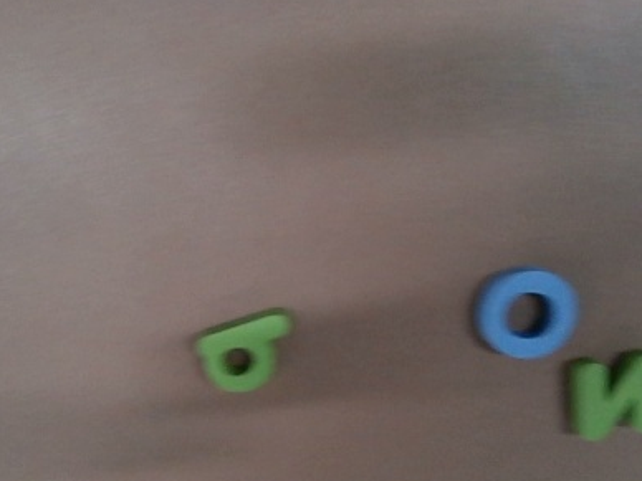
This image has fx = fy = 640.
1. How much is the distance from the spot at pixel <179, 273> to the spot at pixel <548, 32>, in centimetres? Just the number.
14.7
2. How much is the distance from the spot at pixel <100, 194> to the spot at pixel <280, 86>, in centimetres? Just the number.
7.1
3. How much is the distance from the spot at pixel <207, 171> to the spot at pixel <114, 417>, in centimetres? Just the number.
9.8
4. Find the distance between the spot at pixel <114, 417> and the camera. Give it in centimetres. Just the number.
23.1
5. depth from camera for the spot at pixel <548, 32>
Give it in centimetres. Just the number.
21.9
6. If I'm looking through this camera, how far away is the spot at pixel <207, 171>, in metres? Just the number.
0.218
